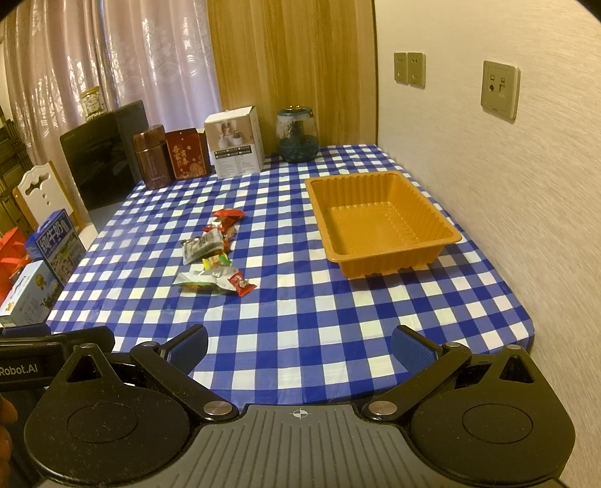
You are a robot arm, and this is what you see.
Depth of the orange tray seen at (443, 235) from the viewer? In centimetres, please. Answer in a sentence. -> The camera is 41.5 cm from the orange tray seen at (443, 235).
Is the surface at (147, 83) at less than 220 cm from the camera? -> Yep
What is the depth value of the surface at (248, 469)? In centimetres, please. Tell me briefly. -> 3.9 cm or so.
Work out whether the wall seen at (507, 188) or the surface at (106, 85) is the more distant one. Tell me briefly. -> the surface at (106, 85)
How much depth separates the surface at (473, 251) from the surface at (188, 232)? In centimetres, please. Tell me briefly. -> Close to 14.9 cm.
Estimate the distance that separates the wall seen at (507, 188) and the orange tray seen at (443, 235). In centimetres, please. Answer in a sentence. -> My estimate is 14.1 cm.
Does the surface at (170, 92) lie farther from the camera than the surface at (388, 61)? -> Yep
